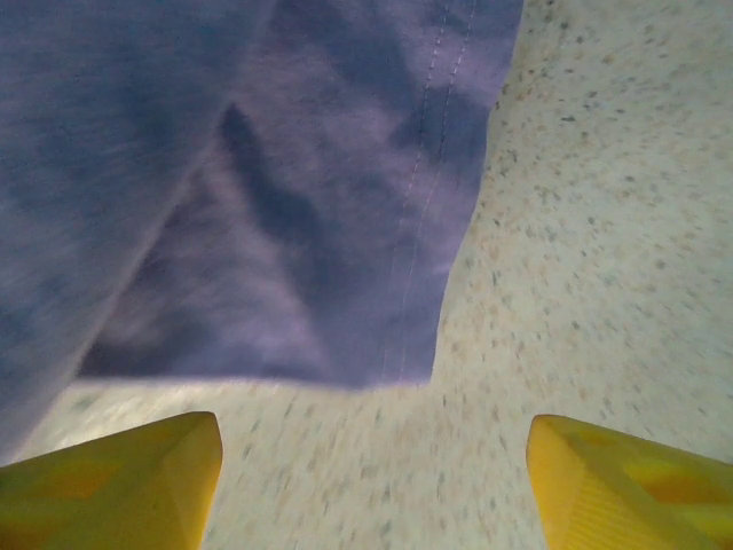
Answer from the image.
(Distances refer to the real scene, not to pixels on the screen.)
Give an estimate of the distance between point x=449, y=148 and point x=499, y=343. Round it.
Answer: approx 7 cm
Distance of point x=679, y=389 from the lens? Round it.
Answer: Around 21 cm.
Say which is nearer to the lens: point x=6, y=419 or point x=499, y=343.
Answer: point x=6, y=419
What distance is point x=449, y=148 from the camera at? Round it.
Answer: 13 cm or so.
